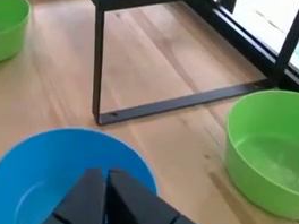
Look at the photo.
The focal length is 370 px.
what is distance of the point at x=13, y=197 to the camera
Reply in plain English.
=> Close to 27.3 centimetres.
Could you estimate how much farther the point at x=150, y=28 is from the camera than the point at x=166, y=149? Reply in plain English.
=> That's about 16.4 centimetres.
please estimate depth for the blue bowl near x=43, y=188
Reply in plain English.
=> About 29.5 centimetres.
